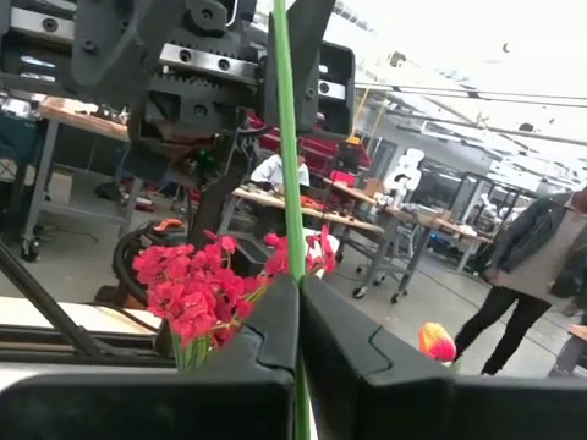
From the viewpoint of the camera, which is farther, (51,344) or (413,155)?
(413,155)

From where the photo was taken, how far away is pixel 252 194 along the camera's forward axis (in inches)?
128.69

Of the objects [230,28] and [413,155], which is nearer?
[230,28]

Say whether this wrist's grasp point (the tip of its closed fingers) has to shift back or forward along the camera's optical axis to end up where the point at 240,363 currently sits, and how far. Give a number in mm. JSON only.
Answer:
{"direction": "back", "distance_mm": 51}

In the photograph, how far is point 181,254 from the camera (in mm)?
331

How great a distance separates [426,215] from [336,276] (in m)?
1.142

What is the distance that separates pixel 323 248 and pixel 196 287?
134 millimetres

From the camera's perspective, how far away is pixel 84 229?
3124 millimetres

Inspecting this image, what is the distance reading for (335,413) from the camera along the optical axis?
7.0cm

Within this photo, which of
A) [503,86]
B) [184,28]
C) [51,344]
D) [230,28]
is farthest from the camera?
[503,86]

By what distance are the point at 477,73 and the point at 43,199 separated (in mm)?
4995

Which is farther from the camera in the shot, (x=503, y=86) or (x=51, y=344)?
(x=503, y=86)

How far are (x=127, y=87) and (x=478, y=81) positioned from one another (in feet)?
18.978

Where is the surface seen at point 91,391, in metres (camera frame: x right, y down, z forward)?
(-0.018, 0.015, 0.032)

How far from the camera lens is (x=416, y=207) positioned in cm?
422.1

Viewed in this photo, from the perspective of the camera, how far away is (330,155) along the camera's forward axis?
5.098 meters

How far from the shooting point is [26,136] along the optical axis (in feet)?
7.034

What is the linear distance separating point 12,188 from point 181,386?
9.245 feet

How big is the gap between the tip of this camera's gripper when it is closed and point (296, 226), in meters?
0.018

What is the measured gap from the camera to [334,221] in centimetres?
371.8

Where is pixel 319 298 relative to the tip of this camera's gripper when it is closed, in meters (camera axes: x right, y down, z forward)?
(0.005, -0.002, -0.022)

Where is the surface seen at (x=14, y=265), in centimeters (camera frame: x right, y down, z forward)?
(-38.4, 6.3, 50.5)

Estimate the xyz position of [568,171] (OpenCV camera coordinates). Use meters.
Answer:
(3.371, -0.597, 5.130)

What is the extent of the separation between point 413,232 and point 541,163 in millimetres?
2134

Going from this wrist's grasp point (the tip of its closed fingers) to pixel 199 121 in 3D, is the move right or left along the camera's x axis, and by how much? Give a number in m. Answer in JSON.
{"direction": "left", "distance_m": 0.052}

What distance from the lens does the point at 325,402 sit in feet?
0.248

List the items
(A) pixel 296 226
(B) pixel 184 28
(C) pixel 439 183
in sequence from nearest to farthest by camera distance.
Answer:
(A) pixel 296 226, (B) pixel 184 28, (C) pixel 439 183
